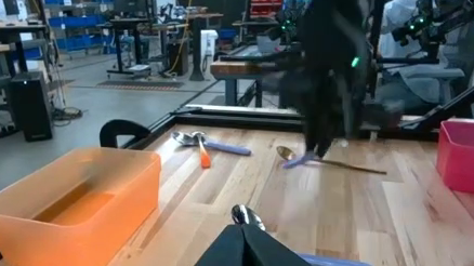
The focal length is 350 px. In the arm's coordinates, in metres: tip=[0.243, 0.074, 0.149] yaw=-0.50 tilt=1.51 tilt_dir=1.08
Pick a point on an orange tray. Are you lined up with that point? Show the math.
Orange tray: at (54, 236)
Where the gripper would land, going straight down: below the image
Offset right in the image ≈ -0.155 m
Offset up in the image ≈ 0.171 m
Image right, in the arm's axes = (cos(yaw), sin(yaw)) = (cos(-0.50), sin(-0.50)) = (0.878, -0.479)
Image up, in the arm's axes = (-sin(yaw), cos(yaw)) = (0.479, 0.878)
Move = offset right × image right + offset up × image up = -0.155 × (0.878, -0.479) + 0.171 × (0.479, 0.878) = (-0.054, 0.224) m
Target = tip + move = (0.243, 0.074) + (-0.054, 0.224) = (0.189, 0.298) m
Length of the move = √((-0.054)² + 0.224²) = 0.230 m
Lined up (within 0.02 m)? 0.230 ≥ 0.02, so no
